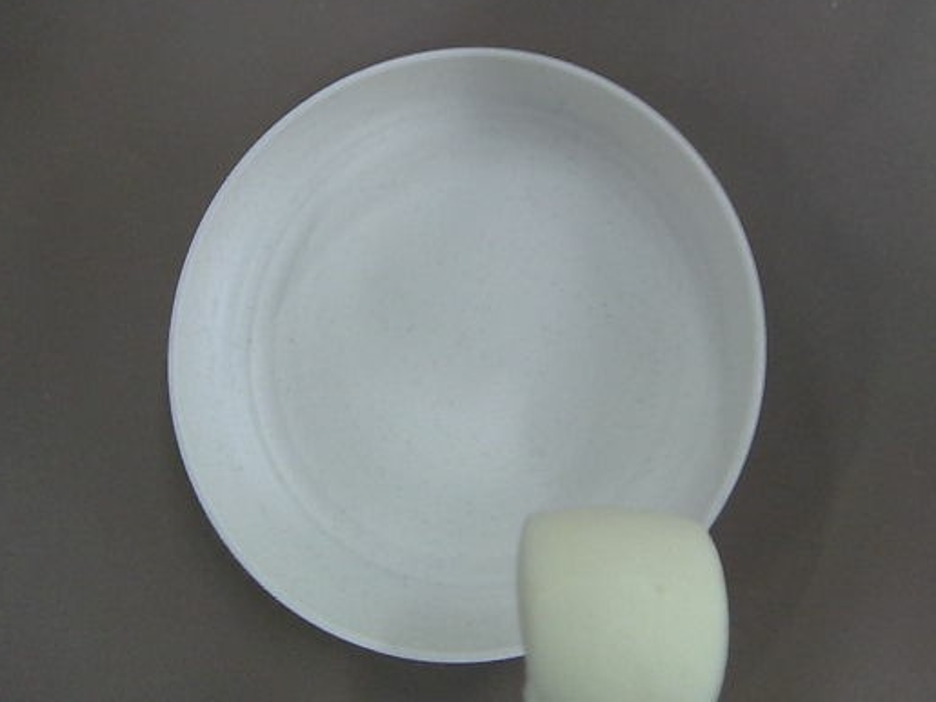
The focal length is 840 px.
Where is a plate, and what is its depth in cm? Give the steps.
Position in the image: (468, 300)
Endpoints: (209, 516), (712, 172)
Apparent span = √((712 - 209)² + (516 - 172)²) = 609 px
True span ≈ 20.0 cm
Depth = focal length × true span / apparent span = 840 × 20.0 / 609 = 27.6 cm
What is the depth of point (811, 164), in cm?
28.6
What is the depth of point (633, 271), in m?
0.286
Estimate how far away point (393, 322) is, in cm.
29.9
